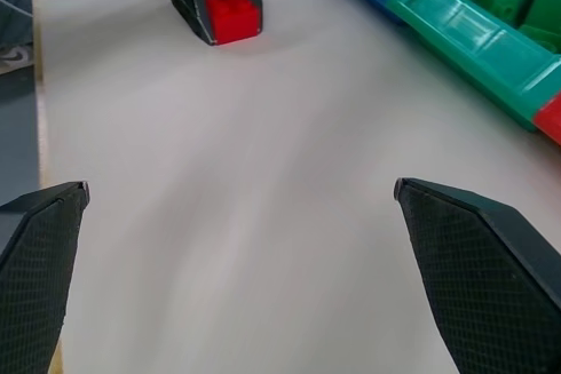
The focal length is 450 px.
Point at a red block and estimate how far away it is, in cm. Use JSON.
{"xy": [232, 12], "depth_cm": 28.7}
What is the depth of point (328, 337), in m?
0.152
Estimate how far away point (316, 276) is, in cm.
17.0
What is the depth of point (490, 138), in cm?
21.7
